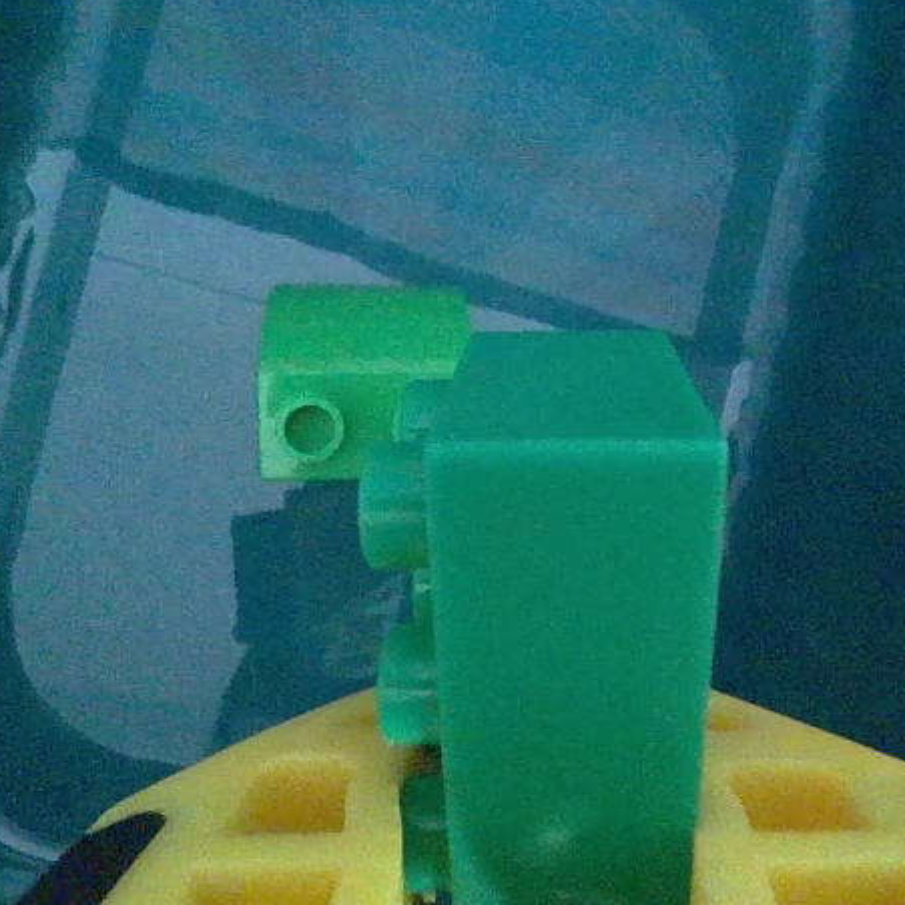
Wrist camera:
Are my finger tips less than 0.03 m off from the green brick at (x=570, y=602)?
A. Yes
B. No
B
